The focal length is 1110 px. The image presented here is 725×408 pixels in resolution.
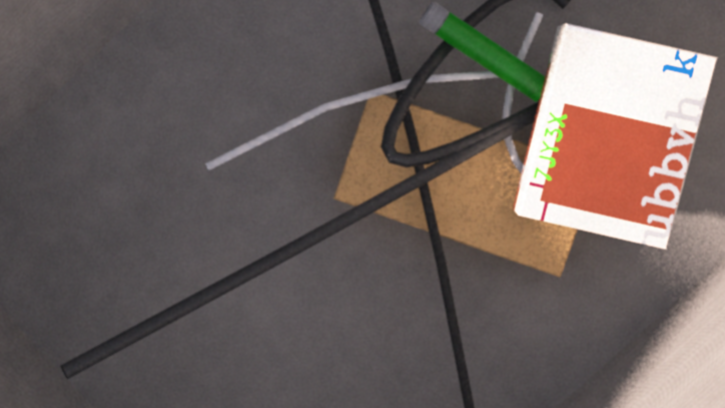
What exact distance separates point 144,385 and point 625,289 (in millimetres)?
250

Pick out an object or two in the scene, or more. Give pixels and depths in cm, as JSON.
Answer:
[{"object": "box", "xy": [613, 134], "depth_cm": 49.2}, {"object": "marker", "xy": [483, 50], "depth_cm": 51.4}]

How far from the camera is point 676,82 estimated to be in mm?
488

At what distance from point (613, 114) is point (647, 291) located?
0.373 feet

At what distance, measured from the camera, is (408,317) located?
56.5 cm

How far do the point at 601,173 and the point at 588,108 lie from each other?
0.096 ft

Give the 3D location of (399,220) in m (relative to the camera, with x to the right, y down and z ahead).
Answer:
(0.018, 0.008, 0.536)

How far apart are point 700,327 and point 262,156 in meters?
0.225

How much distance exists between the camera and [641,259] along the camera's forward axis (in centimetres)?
56.1

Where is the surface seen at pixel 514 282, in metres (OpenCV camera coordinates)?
(0.077, 0.039, 0.563)

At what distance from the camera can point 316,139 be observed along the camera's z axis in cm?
56.2

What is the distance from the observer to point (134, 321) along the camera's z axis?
1.867 ft

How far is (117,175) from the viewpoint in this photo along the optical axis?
0.566 m

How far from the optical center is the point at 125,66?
1.846ft

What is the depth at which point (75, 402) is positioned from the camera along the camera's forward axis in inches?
21.96
